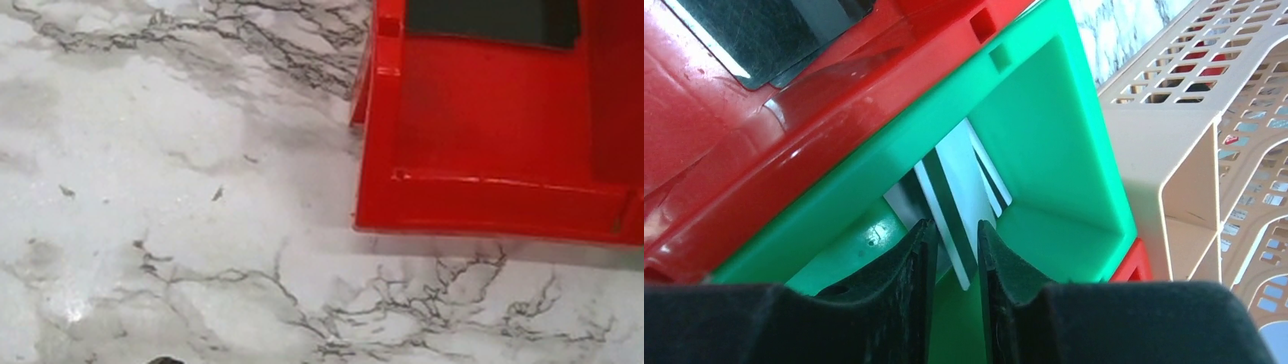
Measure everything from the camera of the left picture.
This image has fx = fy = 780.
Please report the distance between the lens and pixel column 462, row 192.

0.287 m

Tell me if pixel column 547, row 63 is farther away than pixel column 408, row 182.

yep

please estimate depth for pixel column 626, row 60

0.315 m

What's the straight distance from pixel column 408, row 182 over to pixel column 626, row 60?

0.113 m

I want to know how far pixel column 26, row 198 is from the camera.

0.316 m

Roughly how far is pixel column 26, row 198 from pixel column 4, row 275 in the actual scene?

0.030 m

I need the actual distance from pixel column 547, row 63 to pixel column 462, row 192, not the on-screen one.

0.101 m

